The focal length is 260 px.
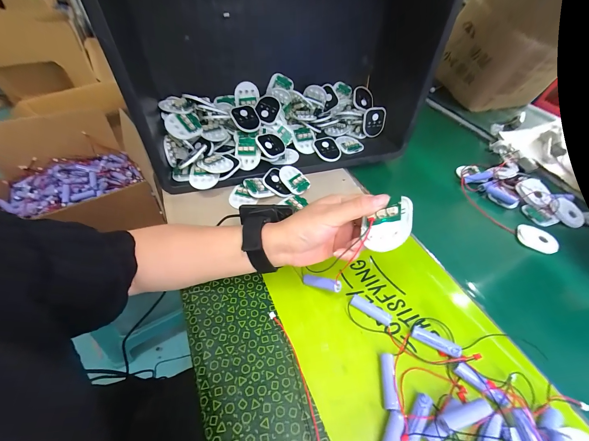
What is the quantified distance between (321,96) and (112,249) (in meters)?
0.48

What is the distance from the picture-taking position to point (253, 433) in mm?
235

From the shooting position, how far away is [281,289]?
340 millimetres

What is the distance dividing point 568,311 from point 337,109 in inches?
29.56

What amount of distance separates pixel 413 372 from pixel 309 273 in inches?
6.14

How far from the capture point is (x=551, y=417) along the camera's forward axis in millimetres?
245

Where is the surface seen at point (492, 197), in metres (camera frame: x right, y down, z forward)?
(0.397, -0.046, 0.511)

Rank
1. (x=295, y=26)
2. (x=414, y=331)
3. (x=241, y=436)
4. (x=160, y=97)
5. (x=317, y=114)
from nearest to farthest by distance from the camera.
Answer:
(x=241, y=436), (x=414, y=331), (x=295, y=26), (x=160, y=97), (x=317, y=114)

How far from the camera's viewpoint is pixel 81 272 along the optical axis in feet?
0.79

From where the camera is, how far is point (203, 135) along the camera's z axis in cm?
45.8

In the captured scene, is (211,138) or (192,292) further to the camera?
(211,138)

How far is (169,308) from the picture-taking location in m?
0.90

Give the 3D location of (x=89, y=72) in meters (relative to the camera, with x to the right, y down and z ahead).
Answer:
(-1.557, -1.130, 1.941)

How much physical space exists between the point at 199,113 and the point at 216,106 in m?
0.03

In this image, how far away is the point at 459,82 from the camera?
765 mm

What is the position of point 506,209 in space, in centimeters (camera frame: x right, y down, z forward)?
(41.6, -2.1, 50.0)

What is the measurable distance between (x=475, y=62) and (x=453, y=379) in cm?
83.0

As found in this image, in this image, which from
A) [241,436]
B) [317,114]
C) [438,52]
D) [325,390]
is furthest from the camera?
[317,114]

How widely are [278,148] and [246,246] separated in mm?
256

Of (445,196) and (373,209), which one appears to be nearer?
(373,209)

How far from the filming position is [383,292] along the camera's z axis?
0.34m

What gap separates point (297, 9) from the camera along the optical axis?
31.1 centimetres

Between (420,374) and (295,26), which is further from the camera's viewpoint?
(295,26)
